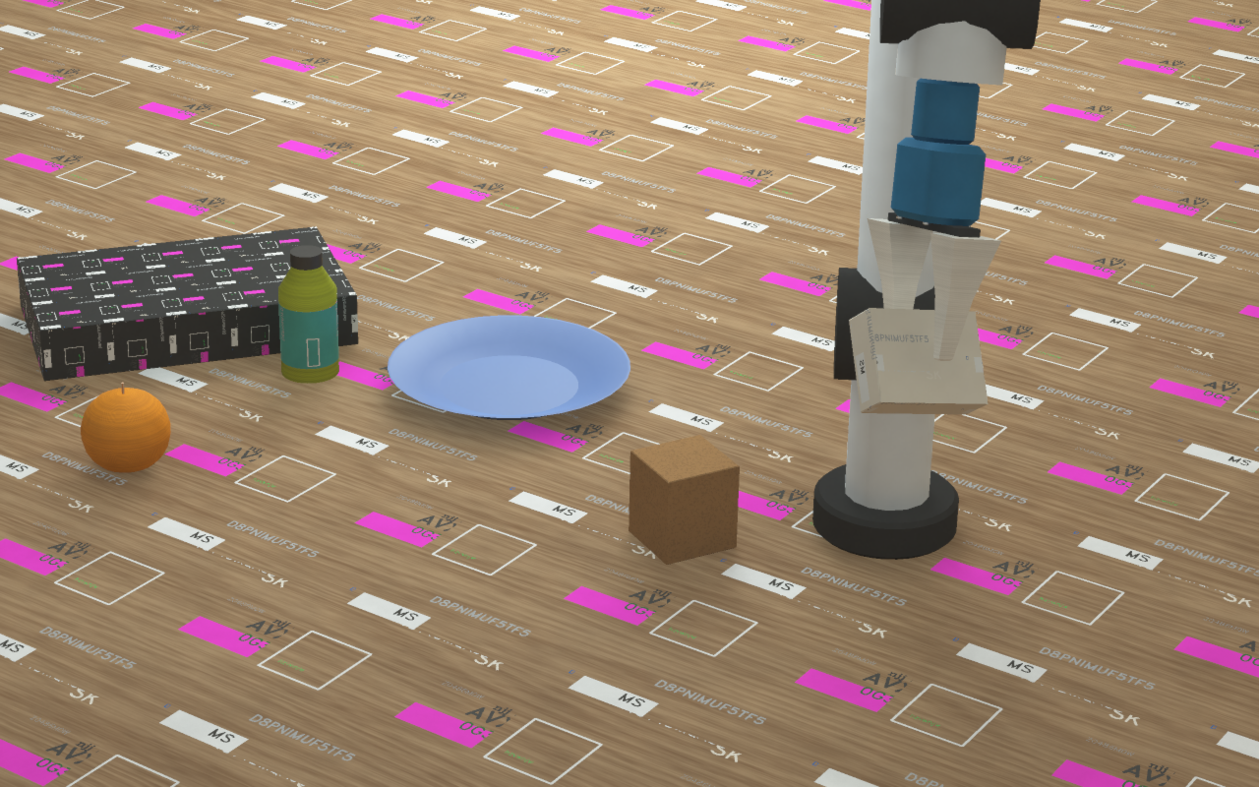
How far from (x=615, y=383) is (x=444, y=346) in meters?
0.190

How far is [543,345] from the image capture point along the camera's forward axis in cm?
261.3

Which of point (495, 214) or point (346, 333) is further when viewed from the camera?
point (495, 214)

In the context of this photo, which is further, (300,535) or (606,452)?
(606,452)

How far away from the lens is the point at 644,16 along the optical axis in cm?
359.8

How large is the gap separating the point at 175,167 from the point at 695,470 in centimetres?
105.6

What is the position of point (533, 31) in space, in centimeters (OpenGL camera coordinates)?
(-12.6, 47.5, -352.8)

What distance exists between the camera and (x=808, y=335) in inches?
105.10

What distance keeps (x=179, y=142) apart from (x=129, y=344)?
63.0 centimetres

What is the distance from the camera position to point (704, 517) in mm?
2243

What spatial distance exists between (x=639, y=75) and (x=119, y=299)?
98.9 cm

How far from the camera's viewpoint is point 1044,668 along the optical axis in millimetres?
2106

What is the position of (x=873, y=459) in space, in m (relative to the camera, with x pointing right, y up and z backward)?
(0.205, -0.056, -2.248)

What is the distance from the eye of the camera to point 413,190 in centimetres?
300.7

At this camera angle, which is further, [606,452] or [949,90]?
[606,452]

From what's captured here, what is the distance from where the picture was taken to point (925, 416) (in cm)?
223.8

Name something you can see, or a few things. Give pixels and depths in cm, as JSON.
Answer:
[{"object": "box", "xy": [166, 302], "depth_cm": 258.2}, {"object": "bottle", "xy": [308, 319], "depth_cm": 252.1}]

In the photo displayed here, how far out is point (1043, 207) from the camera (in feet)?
9.830
